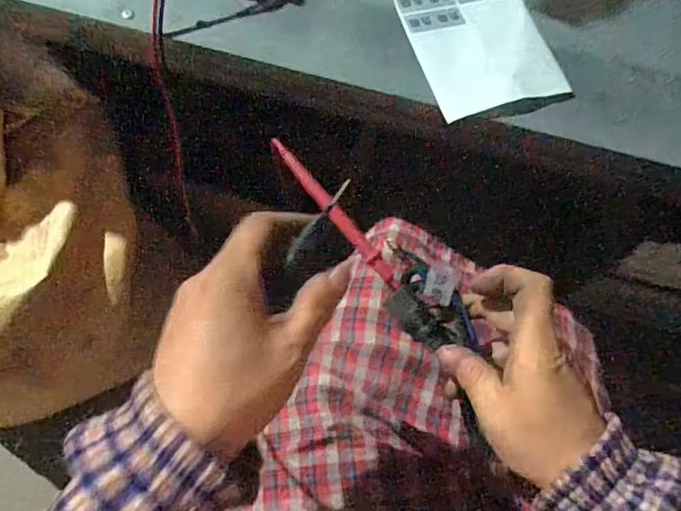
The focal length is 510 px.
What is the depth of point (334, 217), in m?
0.35
